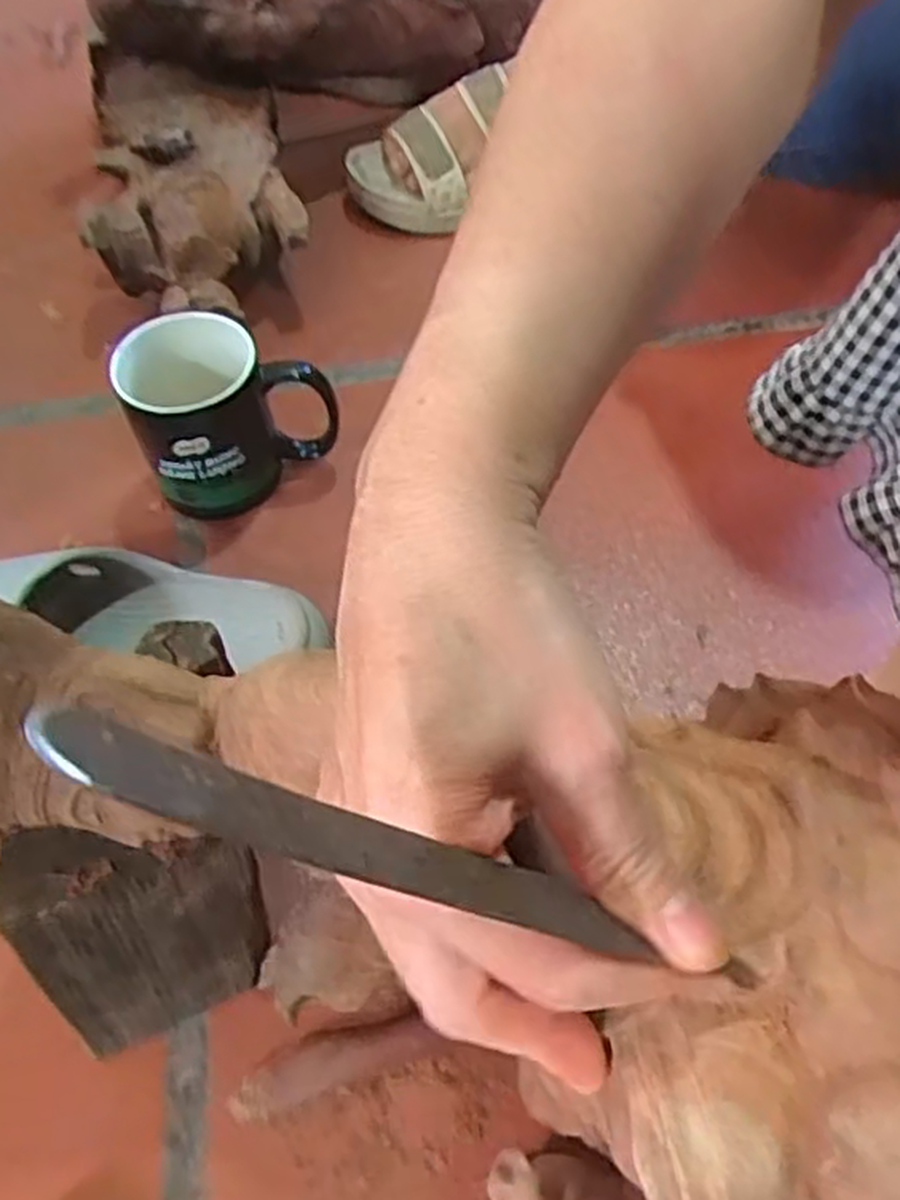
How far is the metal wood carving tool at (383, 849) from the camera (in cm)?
18.5
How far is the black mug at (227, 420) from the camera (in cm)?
55.6
